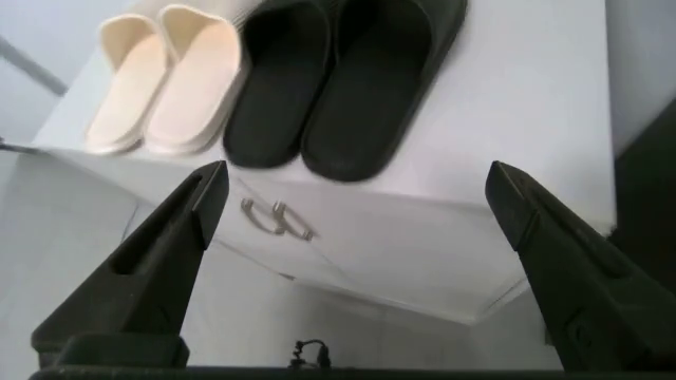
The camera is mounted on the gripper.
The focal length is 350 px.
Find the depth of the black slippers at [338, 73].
Looks like 12.3in.

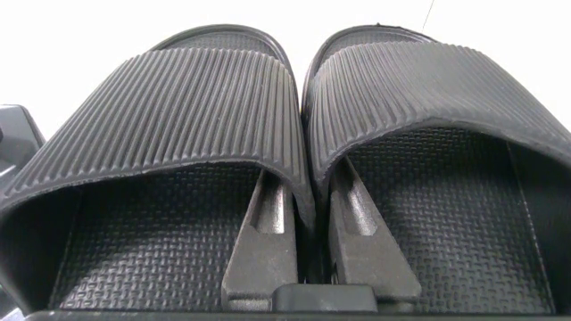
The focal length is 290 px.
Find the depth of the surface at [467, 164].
Looks like 4.5in.

